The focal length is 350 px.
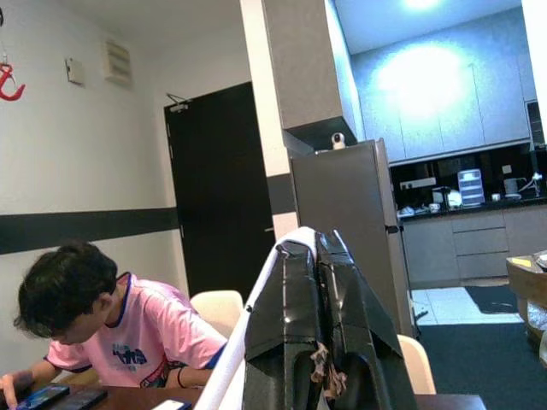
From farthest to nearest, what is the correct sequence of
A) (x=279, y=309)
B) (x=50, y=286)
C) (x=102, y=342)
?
(x=102, y=342)
(x=50, y=286)
(x=279, y=309)

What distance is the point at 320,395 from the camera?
2.66 inches

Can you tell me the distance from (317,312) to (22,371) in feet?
3.528

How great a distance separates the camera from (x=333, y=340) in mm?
71

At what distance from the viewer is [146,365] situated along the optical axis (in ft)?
2.996

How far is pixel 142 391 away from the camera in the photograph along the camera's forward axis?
2.492ft

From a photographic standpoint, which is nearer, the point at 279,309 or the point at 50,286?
the point at 279,309

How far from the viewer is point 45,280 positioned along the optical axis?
2.417ft

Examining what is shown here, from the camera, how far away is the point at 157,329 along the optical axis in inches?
35.27

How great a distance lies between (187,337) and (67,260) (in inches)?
13.21

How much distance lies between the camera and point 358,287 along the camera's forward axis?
0.079 meters

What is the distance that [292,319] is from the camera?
72mm

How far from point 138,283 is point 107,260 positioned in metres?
0.134

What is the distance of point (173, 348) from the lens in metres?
0.871

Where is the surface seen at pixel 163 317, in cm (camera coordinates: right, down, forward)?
(-28.5, 29.9, 87.3)

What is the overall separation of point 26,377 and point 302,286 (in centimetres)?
107.8

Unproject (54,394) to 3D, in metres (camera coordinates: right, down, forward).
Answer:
(-0.502, 0.440, 0.772)

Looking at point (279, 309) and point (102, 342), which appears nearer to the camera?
point (279, 309)

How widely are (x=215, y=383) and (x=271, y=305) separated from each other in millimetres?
33

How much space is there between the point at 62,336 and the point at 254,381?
0.884m

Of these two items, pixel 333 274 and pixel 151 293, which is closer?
pixel 333 274

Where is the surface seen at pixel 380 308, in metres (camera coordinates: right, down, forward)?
(0.025, 0.025, 0.080)

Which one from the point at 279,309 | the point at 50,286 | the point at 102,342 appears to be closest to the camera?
the point at 279,309
